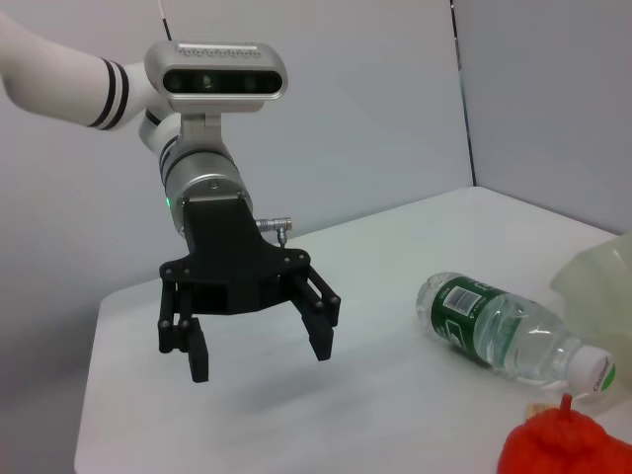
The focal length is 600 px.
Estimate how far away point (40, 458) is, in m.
0.92
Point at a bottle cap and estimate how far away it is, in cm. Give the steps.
Position in the image: (591, 367)
Edges: (591, 346), (591, 392)
Size in the image = 392 - 346 = 46 px
Real size: about 3.2 cm
Depth = focal length * real size / size in the image = 600 * 3.2 / 46 = 41.7 cm
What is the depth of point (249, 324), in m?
0.67
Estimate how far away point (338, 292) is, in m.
0.70
